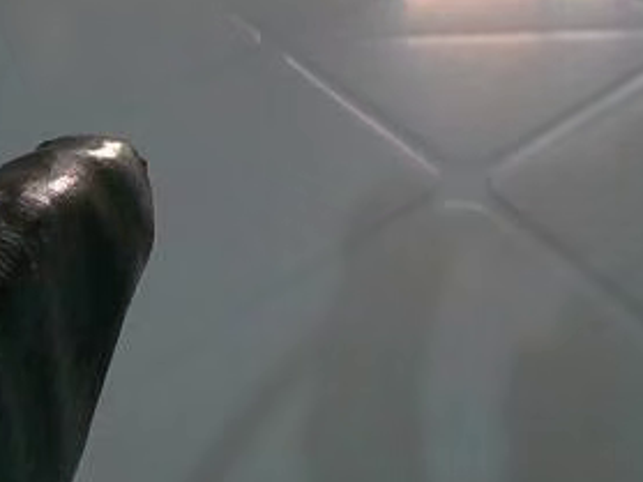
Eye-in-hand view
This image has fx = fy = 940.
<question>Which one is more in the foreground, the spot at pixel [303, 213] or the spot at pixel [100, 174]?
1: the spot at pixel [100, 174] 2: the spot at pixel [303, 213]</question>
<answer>1</answer>
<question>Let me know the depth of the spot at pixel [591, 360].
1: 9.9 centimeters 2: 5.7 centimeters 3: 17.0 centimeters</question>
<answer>3</answer>
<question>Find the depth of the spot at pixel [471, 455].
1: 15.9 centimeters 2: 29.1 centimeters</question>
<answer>1</answer>
